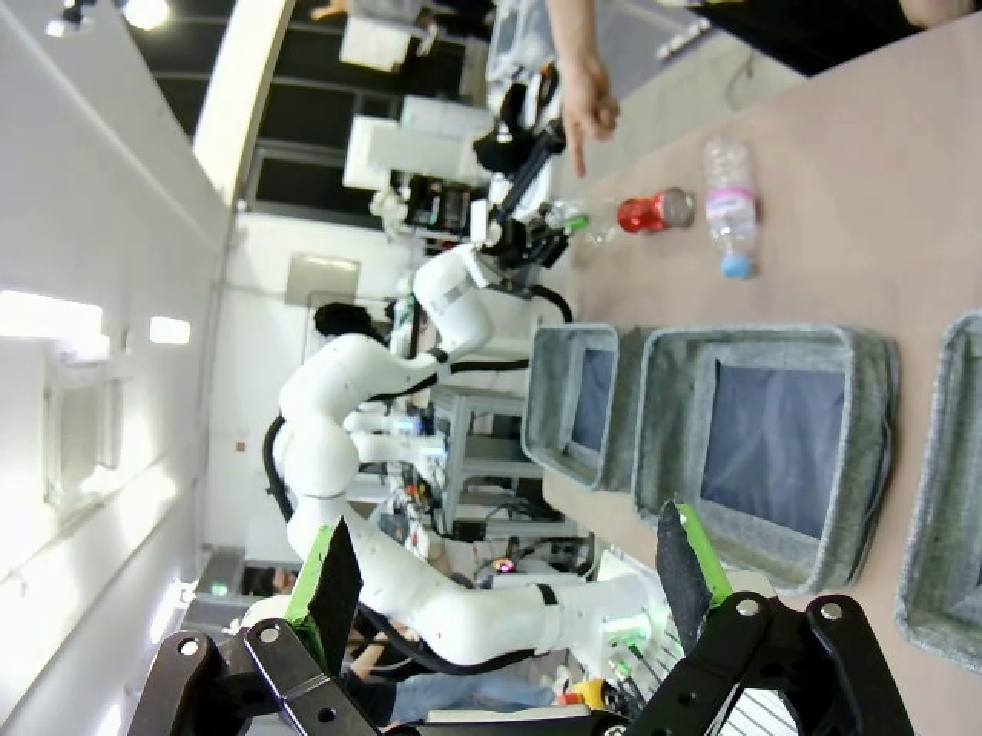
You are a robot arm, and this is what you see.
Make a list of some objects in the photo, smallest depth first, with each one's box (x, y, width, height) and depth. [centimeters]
1. gray fabric basket: [896, 311, 86, 361], 30.4 cm
2. clear plastic bottle: [704, 135, 54, 144], 55.8 cm
3. gray fabric basket: [632, 325, 267, 270], 63.1 cm
4. red soda can: [617, 187, 78, 46], 68.0 cm
5. clear plastic bottle: [545, 199, 76, 48], 95.4 cm
6. gray fabric basket: [522, 324, 129, 168], 96.6 cm

